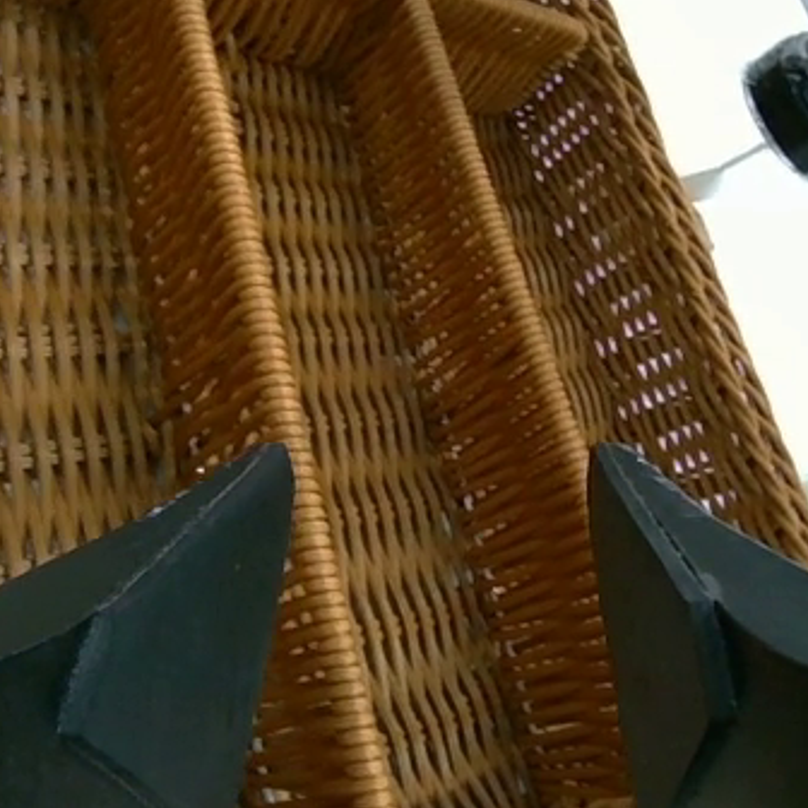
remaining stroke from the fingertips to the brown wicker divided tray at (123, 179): 11.2 cm
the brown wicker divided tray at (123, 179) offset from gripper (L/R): 8.6 cm left
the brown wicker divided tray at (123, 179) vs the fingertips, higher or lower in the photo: higher
